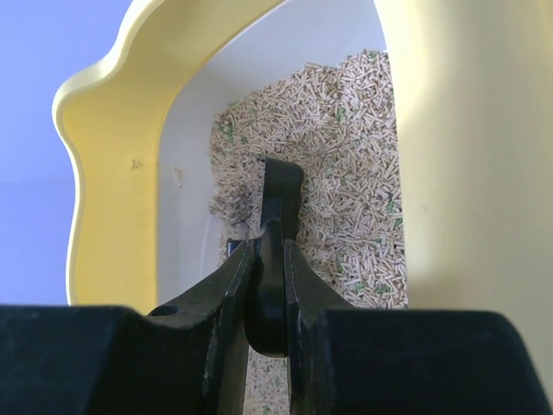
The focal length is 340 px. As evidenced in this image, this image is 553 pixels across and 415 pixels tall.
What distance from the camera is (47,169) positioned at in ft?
2.647

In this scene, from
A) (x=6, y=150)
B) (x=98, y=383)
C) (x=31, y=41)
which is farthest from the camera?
(x=6, y=150)

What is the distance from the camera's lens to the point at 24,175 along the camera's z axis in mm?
799

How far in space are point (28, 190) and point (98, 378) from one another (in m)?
0.982

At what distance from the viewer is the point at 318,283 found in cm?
9.7

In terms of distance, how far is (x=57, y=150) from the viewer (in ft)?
2.504

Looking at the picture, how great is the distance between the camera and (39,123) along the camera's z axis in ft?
2.237

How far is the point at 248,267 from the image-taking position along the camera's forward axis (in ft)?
0.373

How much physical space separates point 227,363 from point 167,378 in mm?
28

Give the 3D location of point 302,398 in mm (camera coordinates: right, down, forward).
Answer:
(4, 36, 63)

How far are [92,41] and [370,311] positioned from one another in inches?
27.28

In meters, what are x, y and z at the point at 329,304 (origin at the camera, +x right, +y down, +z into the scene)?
(0.011, 0.024, 0.081)

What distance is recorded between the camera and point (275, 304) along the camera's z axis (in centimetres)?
10.8

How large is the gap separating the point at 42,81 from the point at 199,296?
0.709 metres

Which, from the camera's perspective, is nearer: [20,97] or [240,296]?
[240,296]

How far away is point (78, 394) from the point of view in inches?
1.16

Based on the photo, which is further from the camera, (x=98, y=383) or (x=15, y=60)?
(x=15, y=60)

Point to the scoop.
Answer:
(282,186)
